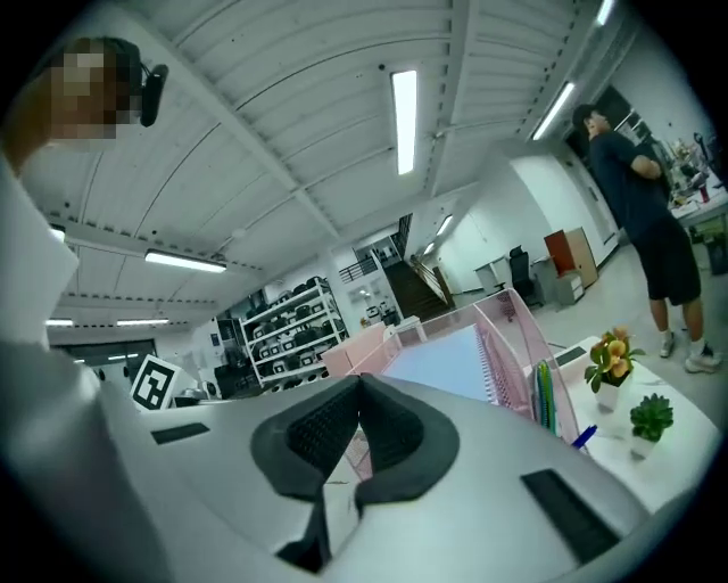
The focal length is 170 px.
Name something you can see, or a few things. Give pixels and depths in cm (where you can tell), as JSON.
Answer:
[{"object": "notebook", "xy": [451, 361], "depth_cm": 25.4}, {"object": "organizer", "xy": [514, 341]}]

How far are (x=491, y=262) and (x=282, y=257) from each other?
4.651 metres

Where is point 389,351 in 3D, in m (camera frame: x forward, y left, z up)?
(0.409, -0.068, -0.153)

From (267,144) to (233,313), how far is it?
24.302 ft

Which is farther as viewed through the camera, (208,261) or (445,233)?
(445,233)

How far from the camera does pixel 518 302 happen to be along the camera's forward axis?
28.7 centimetres

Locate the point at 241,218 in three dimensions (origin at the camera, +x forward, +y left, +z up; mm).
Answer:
(1959, 1631, 965)

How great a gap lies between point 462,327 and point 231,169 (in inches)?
87.05

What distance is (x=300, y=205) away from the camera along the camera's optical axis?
7.494 ft

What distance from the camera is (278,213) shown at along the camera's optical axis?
222.9cm

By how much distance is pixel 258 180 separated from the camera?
5.152ft

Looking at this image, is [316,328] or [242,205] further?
[316,328]

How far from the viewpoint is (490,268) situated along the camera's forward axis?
11.282 feet

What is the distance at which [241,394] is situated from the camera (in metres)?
2.332

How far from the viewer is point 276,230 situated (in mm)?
2577

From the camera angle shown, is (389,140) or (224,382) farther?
(224,382)

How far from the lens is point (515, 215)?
2.376m

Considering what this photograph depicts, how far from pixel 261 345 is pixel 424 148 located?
15.423ft
